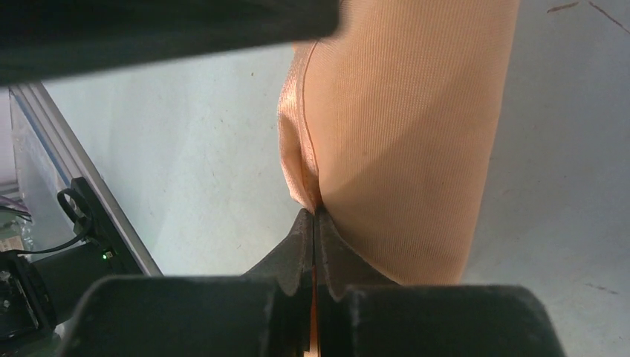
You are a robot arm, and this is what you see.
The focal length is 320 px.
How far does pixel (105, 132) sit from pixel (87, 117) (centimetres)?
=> 3.7 centimetres
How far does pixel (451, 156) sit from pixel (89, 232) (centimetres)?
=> 36.1 centimetres
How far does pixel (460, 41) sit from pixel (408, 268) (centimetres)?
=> 9.2 centimetres
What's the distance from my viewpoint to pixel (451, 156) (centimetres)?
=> 11.6 centimetres
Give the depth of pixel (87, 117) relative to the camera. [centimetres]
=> 30.3 centimetres
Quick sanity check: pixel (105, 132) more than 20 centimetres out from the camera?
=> yes
